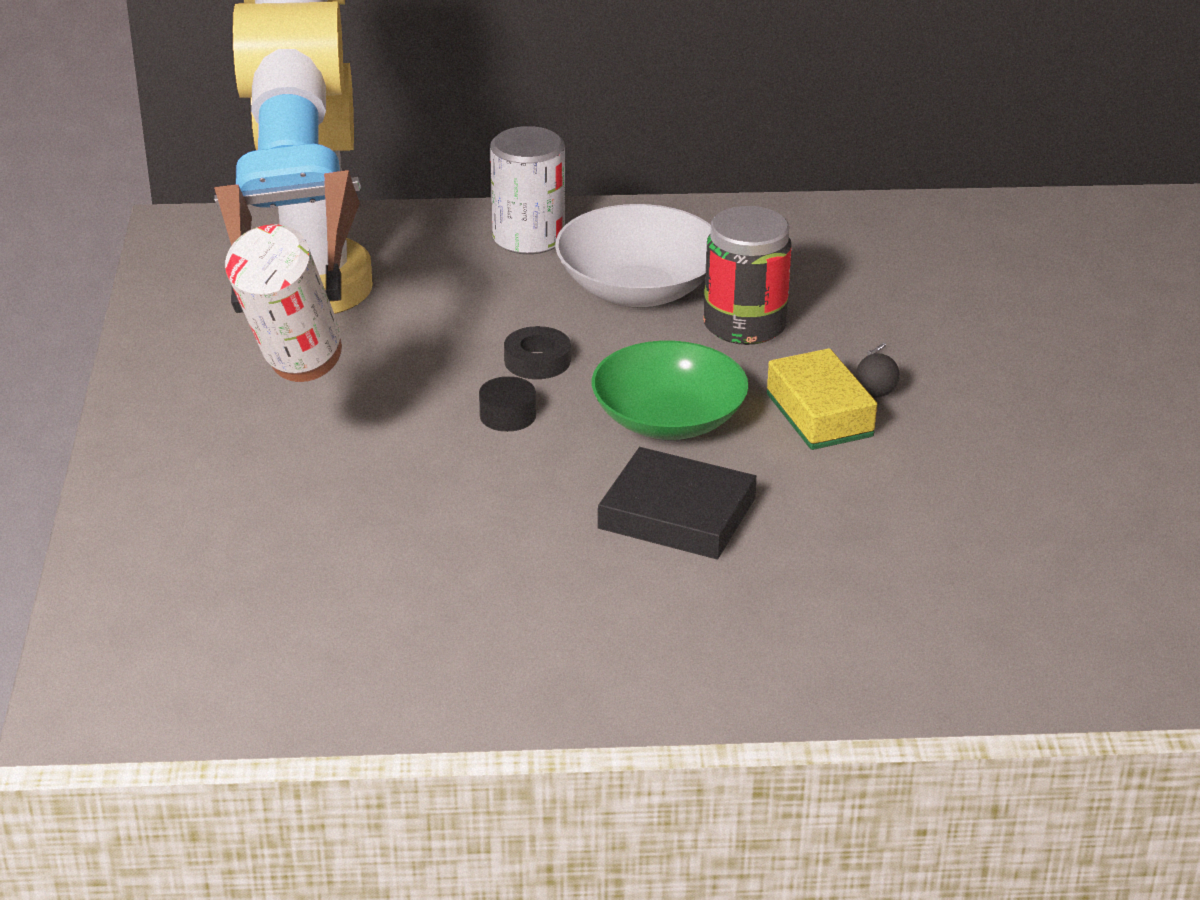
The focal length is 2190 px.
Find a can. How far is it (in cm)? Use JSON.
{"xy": [527, 189], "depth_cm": 215.7}
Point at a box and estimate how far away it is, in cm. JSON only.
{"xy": [677, 502], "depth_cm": 182.1}
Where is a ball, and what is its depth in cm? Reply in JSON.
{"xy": [878, 374], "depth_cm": 197.1}
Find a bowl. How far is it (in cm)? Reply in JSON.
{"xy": [635, 253], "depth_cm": 219.0}
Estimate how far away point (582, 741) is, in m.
1.62
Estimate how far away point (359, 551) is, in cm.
180.6
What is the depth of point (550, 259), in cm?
219.7
